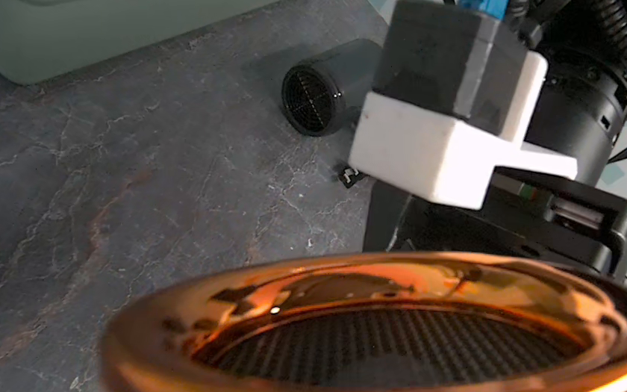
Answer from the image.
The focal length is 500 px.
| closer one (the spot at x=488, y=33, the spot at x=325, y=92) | The spot at x=488, y=33 |
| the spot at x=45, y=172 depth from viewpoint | 14.9 in |
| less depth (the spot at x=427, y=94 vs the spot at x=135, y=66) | The spot at x=427, y=94 |
